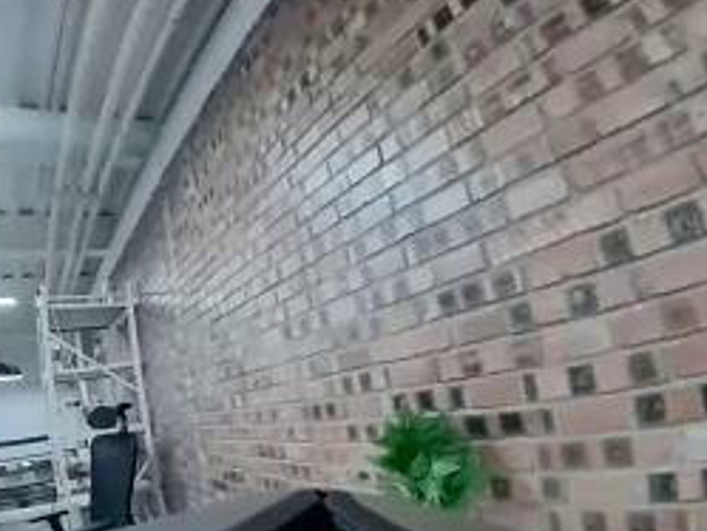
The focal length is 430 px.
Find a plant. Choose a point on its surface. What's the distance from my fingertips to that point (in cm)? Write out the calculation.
Where the fingertips would meet: pixel (299, 487), depth ≈ 10.7 cm
Plant: pixel (427, 461), depth ≈ 71.1 cm
Forward = object depth − fingertip depth = 71.1 − 10.7 = 60.4 cm
Right of the fingertips ≈ 18.5 cm
Down from the fingertips ≈ 25.6 cm
Straight-line distance = √(forward² + right² + down²) = √(60.4² + 18.5² + 25.6²) = 68.2 cm
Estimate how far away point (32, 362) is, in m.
4.112
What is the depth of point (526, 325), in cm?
67.7
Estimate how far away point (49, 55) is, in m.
1.880
